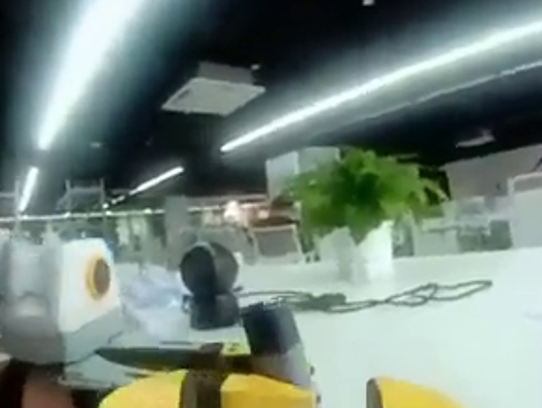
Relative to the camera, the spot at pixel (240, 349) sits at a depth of 23.2 centimetres.
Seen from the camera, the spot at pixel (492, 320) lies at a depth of 40.5 centimetres.
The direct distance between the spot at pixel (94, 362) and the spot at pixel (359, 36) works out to 361.6 centimetres.
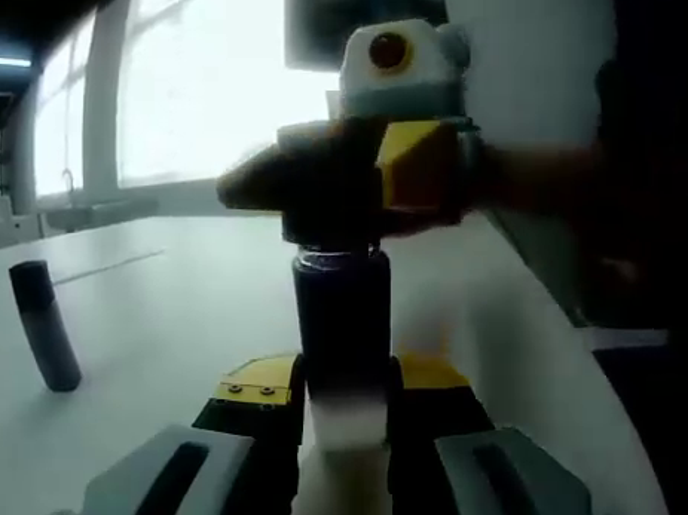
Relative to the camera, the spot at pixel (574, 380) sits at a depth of 13.7 centimetres.
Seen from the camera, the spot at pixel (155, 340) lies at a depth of 21.3 centimetres.
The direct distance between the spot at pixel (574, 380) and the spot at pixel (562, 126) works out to 119.7 centimetres.
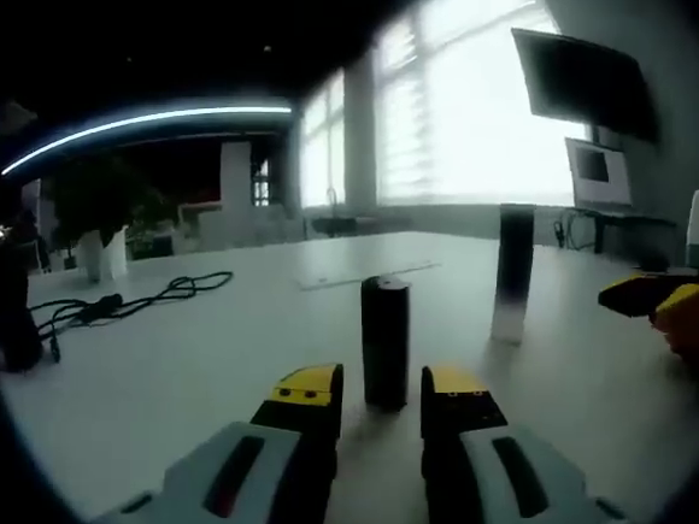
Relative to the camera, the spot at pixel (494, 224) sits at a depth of 125.7 centimetres.
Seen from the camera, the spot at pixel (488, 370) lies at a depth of 17.4 centimetres.
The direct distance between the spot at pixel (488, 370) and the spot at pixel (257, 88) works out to 401.0 centimetres.
